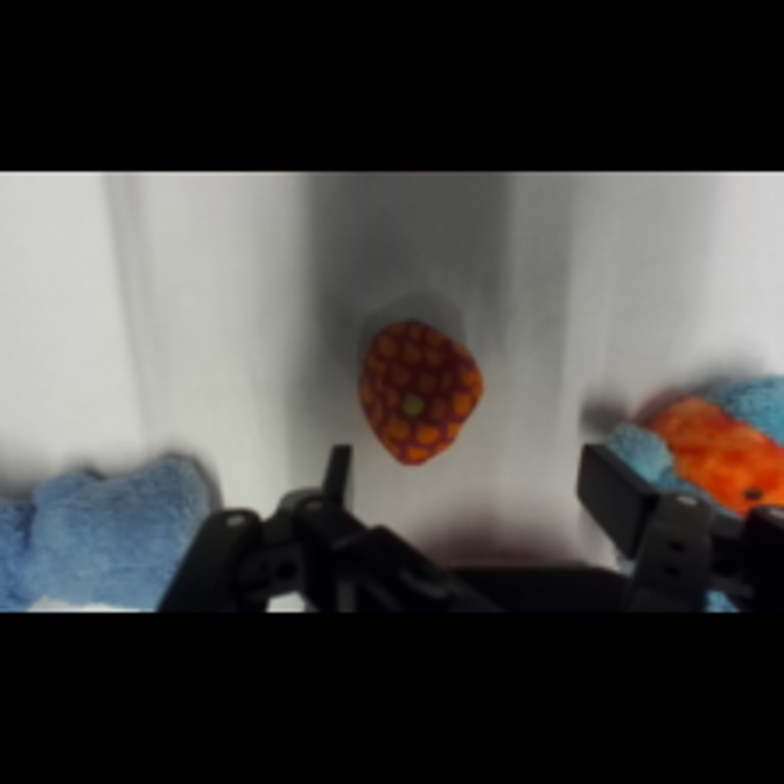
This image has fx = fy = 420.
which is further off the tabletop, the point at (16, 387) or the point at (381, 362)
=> the point at (381, 362)
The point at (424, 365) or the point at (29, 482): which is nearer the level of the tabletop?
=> the point at (29, 482)
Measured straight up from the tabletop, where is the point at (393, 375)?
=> 3.3 cm
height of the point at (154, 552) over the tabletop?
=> 5.1 cm
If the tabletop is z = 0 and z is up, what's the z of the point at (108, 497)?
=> 3.3 cm
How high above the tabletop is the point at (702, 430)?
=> 3.9 cm
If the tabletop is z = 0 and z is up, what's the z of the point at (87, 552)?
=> 5.3 cm
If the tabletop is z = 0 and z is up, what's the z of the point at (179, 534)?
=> 4.6 cm
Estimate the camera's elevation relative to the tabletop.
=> 24.3 cm
